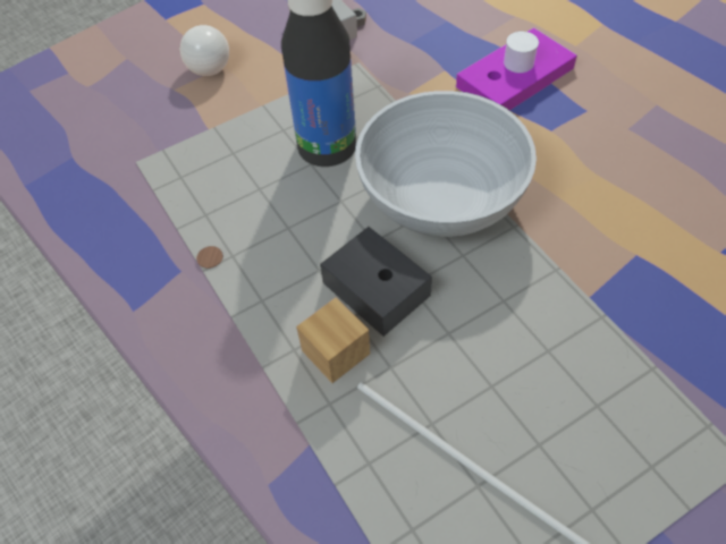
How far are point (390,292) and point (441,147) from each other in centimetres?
15.3 centimeters
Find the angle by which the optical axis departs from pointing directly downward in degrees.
35 degrees
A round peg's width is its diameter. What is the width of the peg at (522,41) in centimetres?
2.6 centimeters
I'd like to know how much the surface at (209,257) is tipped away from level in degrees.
0 degrees
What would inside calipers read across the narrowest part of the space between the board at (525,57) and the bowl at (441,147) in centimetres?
4.4 centimeters
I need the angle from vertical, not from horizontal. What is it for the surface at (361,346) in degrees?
0 degrees
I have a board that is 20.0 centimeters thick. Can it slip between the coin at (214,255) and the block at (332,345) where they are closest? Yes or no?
no
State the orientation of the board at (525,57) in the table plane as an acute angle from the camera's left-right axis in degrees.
39 degrees
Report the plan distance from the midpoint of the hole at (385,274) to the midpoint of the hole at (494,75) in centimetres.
23.2 centimeters
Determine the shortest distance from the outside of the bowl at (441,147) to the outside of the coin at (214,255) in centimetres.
11.6 centimeters
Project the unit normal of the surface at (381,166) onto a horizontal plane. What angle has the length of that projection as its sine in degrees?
50 degrees
